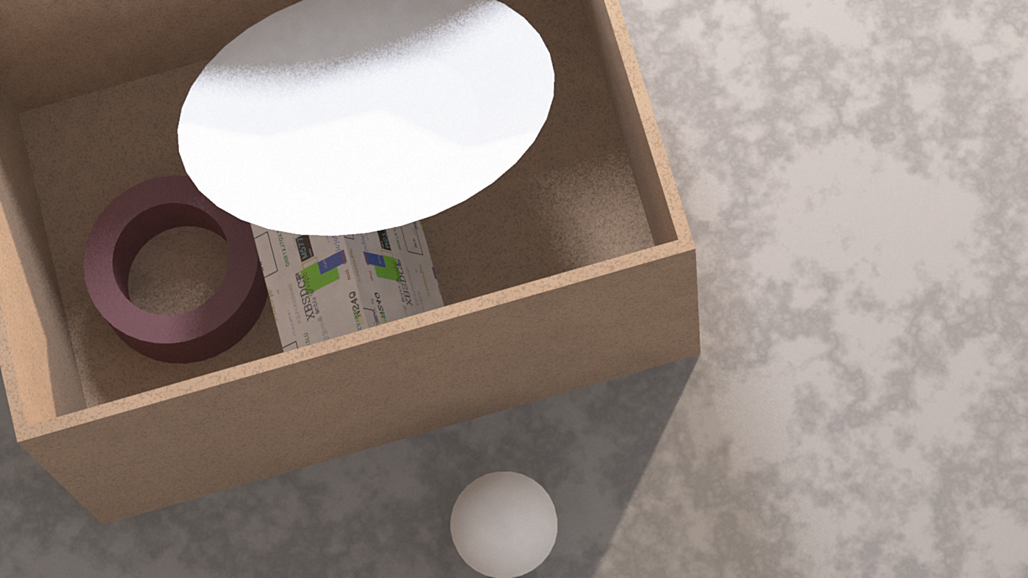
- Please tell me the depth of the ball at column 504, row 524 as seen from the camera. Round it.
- 1.7 m.
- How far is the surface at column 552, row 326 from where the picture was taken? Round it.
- 1.6 m.
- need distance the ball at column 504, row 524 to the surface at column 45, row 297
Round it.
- 0.3 m.
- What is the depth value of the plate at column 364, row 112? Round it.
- 1.7 m.
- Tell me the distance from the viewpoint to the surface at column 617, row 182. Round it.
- 1.8 m.
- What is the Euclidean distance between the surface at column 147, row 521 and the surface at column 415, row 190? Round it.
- 0.3 m.
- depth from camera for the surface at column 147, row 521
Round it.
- 1.8 m.
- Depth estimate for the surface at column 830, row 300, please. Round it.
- 1.8 m.
